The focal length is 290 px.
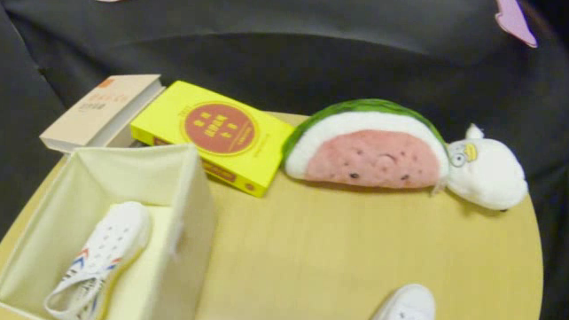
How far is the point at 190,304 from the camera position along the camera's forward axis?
282mm

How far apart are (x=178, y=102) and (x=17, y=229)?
463 mm

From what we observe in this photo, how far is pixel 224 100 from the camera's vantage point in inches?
21.48

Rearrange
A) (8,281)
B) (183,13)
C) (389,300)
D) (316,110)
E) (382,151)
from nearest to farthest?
(8,281), (389,300), (382,151), (183,13), (316,110)

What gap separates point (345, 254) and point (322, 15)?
20.79 inches

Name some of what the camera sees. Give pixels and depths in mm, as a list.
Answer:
- open storage box (181, 273): 254 mm
- tabletop (323, 255): 394 mm

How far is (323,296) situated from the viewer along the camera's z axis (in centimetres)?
34.0

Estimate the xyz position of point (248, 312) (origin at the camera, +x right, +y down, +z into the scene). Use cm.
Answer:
(-3.4, 22.0, 31.5)

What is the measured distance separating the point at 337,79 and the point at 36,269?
2.302ft

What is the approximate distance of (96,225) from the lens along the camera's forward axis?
35.9 cm

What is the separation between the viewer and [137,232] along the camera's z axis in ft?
1.12

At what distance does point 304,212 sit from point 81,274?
1.151 feet

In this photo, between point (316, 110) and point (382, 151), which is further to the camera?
point (316, 110)

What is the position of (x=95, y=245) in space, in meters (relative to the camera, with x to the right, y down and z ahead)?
(-0.253, 0.130, 0.309)

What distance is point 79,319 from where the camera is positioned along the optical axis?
233 millimetres

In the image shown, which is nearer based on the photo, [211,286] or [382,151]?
[211,286]

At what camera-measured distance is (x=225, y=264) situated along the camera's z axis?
14.61 inches

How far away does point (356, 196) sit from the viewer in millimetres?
486
